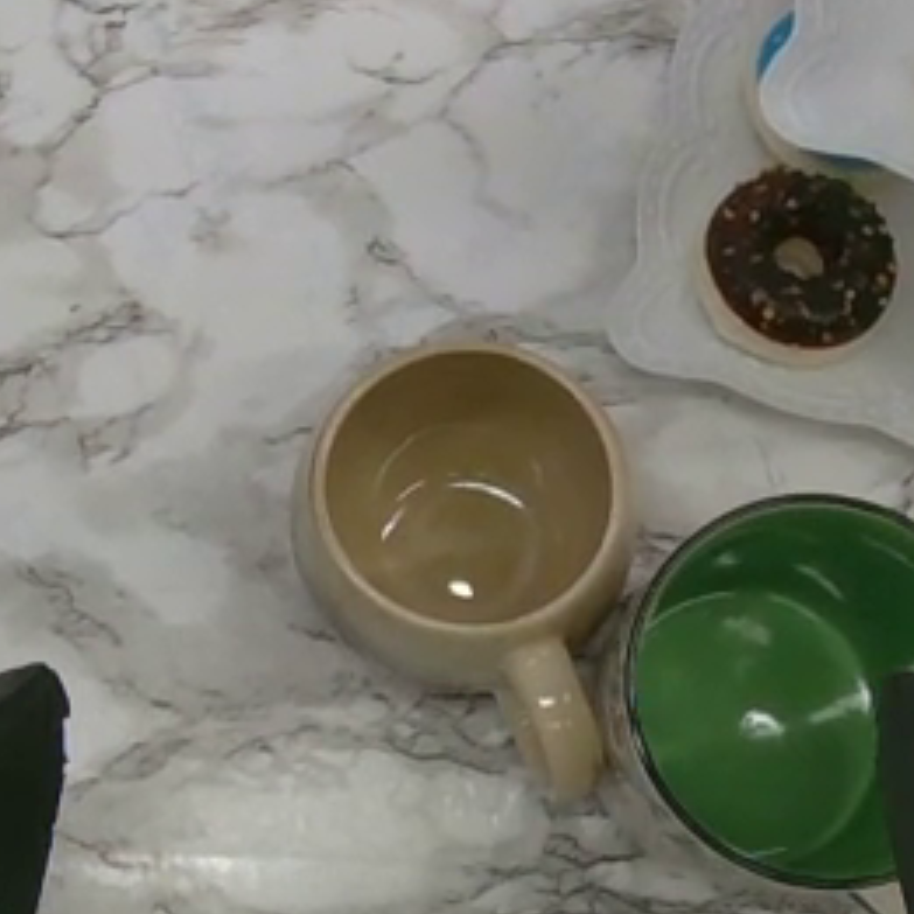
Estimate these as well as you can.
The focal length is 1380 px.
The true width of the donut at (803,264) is 6.6 cm.
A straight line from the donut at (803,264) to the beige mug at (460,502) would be 14.4 cm long.
